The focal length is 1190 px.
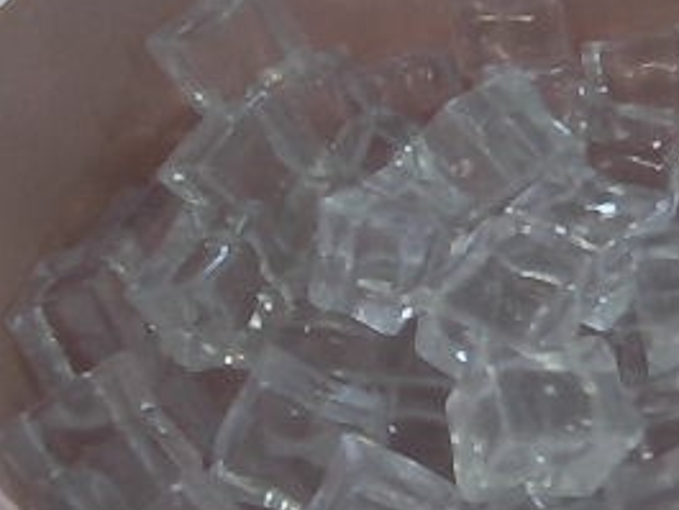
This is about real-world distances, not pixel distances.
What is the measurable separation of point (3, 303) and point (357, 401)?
0.063 m

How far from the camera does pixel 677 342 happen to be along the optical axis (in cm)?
21.4

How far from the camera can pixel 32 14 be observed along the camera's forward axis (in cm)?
21.2

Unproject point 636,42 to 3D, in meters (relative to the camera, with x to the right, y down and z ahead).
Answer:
(0.063, -0.045, 0.252)

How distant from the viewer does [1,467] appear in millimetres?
177

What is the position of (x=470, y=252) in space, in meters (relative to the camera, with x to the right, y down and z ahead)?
(0.025, 0.000, 0.224)

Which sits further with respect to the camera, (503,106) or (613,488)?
(503,106)

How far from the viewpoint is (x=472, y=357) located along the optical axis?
21.2 cm

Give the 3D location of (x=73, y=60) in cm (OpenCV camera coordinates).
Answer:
(-4.9, -3.5, 22.0)

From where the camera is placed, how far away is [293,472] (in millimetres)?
193

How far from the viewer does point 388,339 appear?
21.9 cm

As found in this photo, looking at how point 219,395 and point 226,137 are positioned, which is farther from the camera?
point 226,137

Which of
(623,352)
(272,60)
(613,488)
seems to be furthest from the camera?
(272,60)

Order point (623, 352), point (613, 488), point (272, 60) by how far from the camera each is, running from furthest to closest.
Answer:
point (272, 60)
point (623, 352)
point (613, 488)

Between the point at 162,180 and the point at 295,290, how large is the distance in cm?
3.4

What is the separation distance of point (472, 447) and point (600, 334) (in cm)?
3.5

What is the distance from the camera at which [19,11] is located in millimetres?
211

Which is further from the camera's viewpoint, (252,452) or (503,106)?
(503,106)

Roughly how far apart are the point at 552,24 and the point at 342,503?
0.117 m

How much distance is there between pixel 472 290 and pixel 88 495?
78 millimetres

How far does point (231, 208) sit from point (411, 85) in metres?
0.050

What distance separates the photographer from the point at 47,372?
0.679 ft

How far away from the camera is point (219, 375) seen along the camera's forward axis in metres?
0.213
